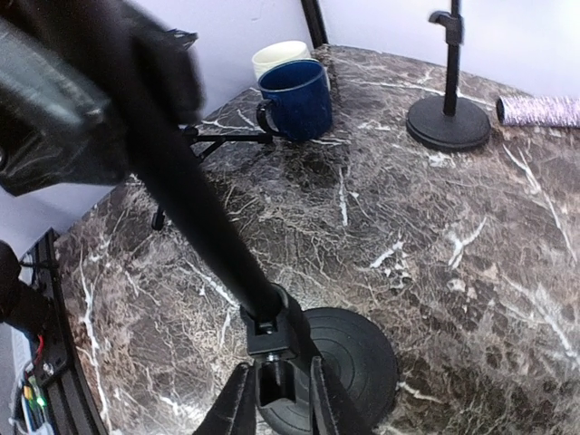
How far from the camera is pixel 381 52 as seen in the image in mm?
538

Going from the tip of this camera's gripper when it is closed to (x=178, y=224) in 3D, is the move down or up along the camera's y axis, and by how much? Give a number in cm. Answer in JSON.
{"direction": "up", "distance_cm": 5.1}

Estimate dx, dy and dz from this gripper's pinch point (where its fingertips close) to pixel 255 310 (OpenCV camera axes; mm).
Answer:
(-9, -23, 2)

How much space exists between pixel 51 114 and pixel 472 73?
60.9cm

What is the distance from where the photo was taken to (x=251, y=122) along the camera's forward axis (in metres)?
0.480

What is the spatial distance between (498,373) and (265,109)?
1.154 ft

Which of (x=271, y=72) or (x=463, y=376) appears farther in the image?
(x=271, y=72)

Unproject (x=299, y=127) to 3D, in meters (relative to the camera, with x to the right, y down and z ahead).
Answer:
(0.023, -0.118, 0.390)

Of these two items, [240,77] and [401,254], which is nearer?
[401,254]

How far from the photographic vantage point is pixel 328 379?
0.269 ft

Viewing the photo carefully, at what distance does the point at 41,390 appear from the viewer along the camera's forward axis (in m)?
0.259

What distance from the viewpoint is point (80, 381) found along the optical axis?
10.30 inches

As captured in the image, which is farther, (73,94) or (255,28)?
(255,28)

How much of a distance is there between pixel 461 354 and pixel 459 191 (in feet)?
0.554

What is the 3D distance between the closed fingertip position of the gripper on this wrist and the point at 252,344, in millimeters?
15

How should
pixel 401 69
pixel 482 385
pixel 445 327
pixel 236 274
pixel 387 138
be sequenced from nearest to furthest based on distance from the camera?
pixel 236 274 → pixel 482 385 → pixel 445 327 → pixel 387 138 → pixel 401 69

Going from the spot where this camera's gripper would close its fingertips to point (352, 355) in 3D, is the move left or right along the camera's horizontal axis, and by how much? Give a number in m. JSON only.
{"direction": "right", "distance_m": 0.050}

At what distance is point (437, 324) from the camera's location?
217mm

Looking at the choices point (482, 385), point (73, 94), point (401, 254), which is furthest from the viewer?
point (401, 254)

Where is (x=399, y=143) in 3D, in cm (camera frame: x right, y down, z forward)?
(14.5, -9.2, 35.8)

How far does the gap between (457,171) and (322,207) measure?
6.25 inches

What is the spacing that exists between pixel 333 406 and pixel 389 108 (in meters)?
0.422

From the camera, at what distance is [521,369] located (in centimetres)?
16.9

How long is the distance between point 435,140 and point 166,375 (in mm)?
379

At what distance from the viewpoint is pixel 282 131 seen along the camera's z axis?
40.6 cm

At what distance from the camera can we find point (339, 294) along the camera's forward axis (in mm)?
260

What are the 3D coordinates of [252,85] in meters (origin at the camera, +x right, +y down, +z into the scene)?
(-0.063, -0.287, 0.629)
